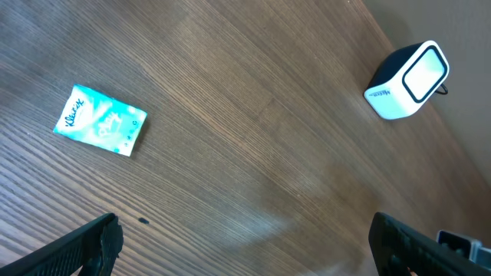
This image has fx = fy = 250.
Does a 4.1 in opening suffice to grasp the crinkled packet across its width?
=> Yes.
